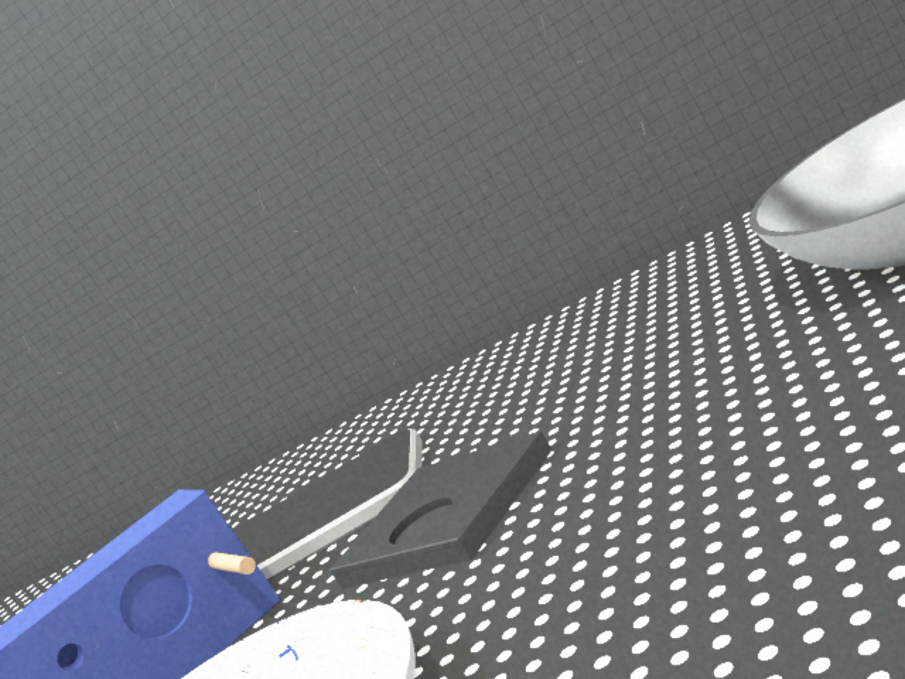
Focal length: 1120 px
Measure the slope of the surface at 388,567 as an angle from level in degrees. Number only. 90
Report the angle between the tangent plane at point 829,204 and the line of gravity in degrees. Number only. 42
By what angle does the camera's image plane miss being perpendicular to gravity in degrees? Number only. 78
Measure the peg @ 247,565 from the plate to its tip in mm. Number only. 32
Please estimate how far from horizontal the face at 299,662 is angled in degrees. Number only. 36
